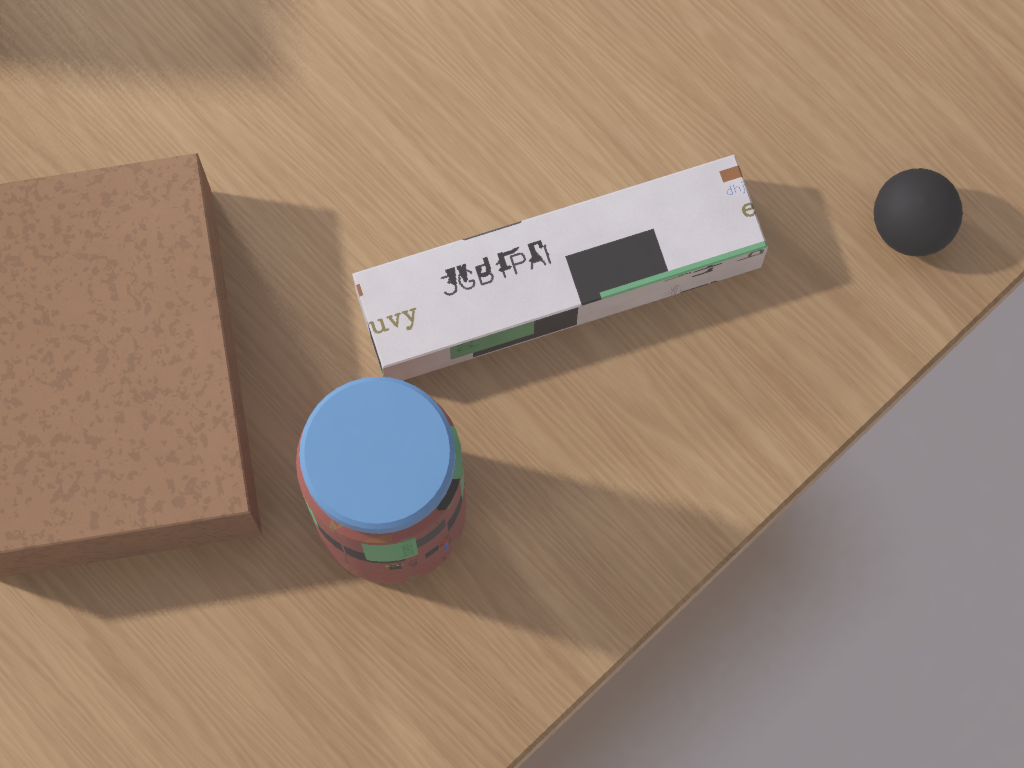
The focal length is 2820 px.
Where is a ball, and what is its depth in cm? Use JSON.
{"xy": [918, 212], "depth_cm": 125.3}
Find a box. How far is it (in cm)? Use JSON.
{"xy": [560, 269], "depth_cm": 124.9}
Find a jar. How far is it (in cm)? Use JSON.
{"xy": [383, 479], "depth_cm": 112.6}
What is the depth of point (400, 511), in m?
1.123
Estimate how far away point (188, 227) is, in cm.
122.9
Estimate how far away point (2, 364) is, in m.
1.216
